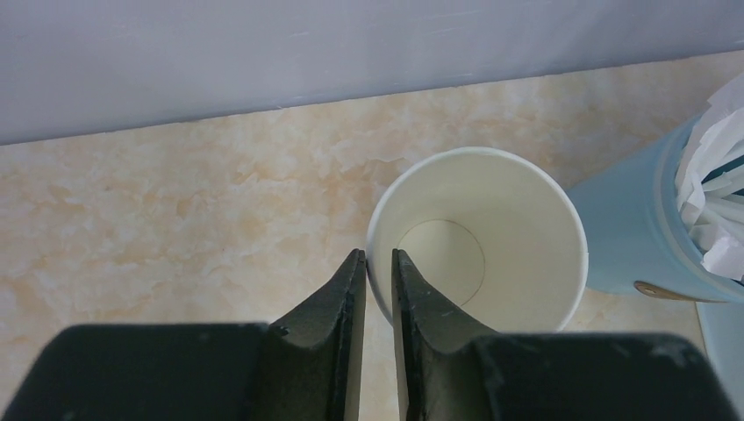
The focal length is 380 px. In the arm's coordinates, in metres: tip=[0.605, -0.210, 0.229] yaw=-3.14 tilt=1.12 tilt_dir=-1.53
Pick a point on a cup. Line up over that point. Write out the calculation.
Cup: pixel (479, 215)
Going straight down, the gripper lands at: (378, 259)
Offset right in the picture ≈ 0.049 m
Offset up in the picture ≈ 0.027 m
Picture right, in the arm's axes = (cos(yaw), sin(yaw)) = (cos(-3.14), sin(-3.14)) = (-1.000, -0.002)
Picture up, in the arm's axes = (-sin(yaw), cos(yaw)) = (0.002, -1.000)
Move = offset right × picture right + offset up × picture up = 0.049 × (-1.000, -0.002) + 0.027 × (0.002, -1.000) = (-0.049, -0.027) m
Target = tip + move = (0.605, -0.210) + (-0.049, -0.027) = (0.556, -0.237) m
Distance to move = √((-0.049)² + (-0.027)²) = 0.056 m
Lined up to begin with (within 0.02 m)? 0.056 ≥ 0.02, so no
